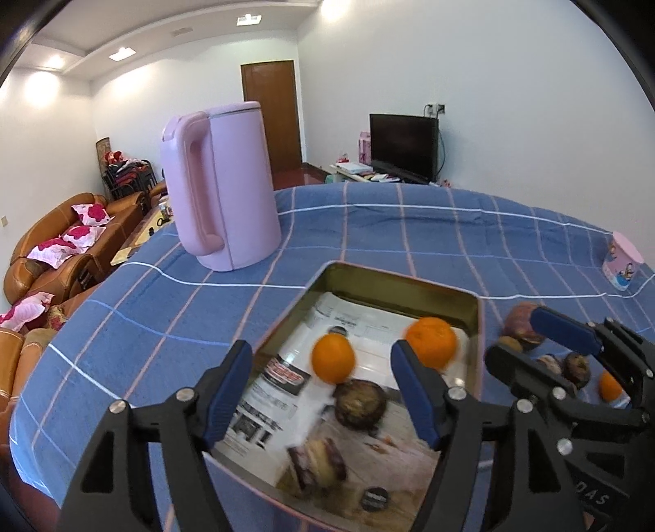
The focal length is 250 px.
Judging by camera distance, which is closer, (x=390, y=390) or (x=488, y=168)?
(x=390, y=390)

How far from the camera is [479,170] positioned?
117.9 centimetres

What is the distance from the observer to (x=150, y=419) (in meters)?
0.06

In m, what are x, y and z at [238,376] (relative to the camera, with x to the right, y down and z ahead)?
(-0.034, 0.040, 0.093)

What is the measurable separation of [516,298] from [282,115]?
14.070 feet

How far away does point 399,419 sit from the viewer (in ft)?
0.50

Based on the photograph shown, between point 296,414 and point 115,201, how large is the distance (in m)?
3.63

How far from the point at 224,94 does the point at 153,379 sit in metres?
4.24

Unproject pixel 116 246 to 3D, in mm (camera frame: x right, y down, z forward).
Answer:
(-1835, -301, 1696)

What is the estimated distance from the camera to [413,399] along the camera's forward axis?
8.1 centimetres

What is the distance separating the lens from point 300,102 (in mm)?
3407

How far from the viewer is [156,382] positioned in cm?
18.0

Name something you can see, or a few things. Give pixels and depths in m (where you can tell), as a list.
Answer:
- dark purple fruit [360,402]: 0.145 m
- orange [609,386]
- pink printed cup [622,260]
- metal tin [478,327]: 0.160 m
- tall pink kettle [223,188]: 0.262 m
- TV [403,145]: 1.547 m

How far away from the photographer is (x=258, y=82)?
2968 millimetres

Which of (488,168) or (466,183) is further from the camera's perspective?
(466,183)

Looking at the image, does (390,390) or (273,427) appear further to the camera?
(390,390)

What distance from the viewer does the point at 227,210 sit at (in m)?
0.28

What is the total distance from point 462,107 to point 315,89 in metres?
2.57
